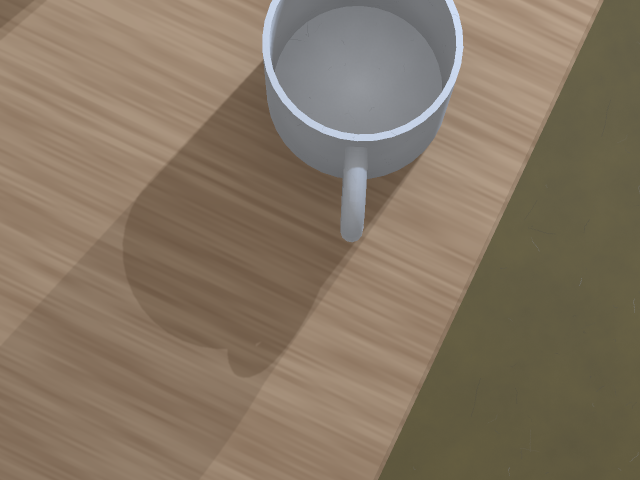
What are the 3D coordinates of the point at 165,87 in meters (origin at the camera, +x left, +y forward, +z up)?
(0.073, 0.938, 0.072)

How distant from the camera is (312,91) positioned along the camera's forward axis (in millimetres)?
934

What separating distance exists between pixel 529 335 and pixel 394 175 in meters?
0.933

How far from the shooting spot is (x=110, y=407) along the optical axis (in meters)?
0.917

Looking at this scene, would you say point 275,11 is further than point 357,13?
No

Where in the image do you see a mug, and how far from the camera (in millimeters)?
(360, 85), 935 millimeters

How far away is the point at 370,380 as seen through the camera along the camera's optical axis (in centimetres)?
91.9

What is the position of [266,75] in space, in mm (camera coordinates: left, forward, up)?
(23, 857, 71)

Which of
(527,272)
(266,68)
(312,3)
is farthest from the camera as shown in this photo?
(527,272)

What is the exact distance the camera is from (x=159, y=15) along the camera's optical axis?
0.943m

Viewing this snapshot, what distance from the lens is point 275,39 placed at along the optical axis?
0.890 meters

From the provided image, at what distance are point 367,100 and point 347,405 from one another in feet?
0.470

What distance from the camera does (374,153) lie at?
0.870 meters

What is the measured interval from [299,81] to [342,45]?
0.027 metres

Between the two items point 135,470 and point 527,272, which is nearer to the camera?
point 135,470

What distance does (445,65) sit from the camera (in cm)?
90.9

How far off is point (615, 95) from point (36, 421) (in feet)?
3.504

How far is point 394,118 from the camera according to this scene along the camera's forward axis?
93.3 centimetres
